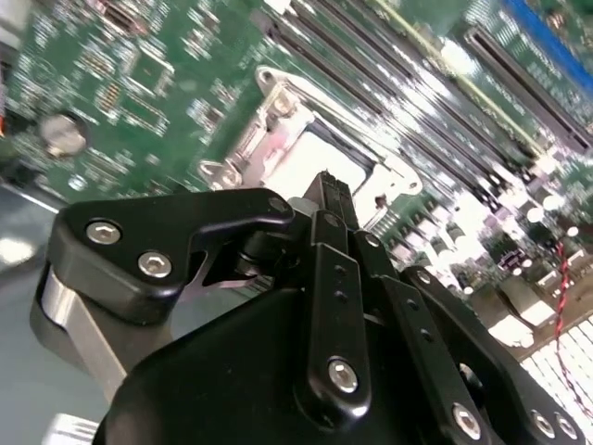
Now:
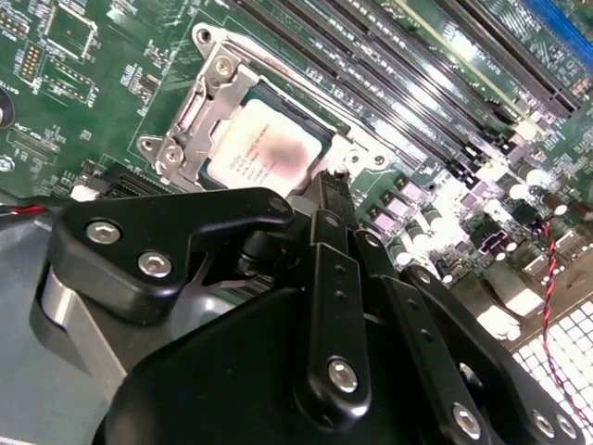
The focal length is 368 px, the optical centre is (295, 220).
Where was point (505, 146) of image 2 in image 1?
[526, 177]
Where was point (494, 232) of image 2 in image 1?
[512, 250]
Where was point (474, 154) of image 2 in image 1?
[498, 182]
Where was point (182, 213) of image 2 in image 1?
on the gripper
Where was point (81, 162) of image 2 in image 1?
[144, 182]
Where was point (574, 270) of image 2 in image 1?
[583, 285]
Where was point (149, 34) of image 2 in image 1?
[217, 75]
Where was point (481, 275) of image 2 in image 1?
[497, 287]
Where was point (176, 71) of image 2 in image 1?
[238, 106]
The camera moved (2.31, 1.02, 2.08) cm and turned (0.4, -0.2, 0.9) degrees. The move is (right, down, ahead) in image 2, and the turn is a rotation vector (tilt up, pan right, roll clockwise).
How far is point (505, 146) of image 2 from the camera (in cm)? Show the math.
Match in image 1: (526, 177)
Lens distortion: small
Corrected for the turn = (526, 177) rotated by (-0.4, 0.2, -0.9) degrees = (527, 176)
Parallax in y = 176 - 146 = 30 px
Pixels from centre = 176 - 220 = -44 px
Depth = (focal length · move down - pixels from centre · move ahead) / parallax = (368 · 1.02 - (-44) · 2.08) / 30 = (375.36 - (-91.52)) / 30 = 466.88 / 30 = 15.6 cm
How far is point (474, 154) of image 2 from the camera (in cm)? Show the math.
Match in image 1: (498, 182)
Lens distortion: small
Corrected for the turn = (498, 182) rotated by (-0.4, 0.2, -0.9) degrees = (499, 181)
Parallax in y = 181 - 154 = 27 px
Pixels from centre = 181 - 220 = -39 px
Depth = (focal length · move down - pixels from centre · move ahead) / parallax = (368 · 1.02 - (-39) · 2.08) / 27 = (375.36 - (-81.12)) / 27 = 456.48 / 27 = 16.9 cm
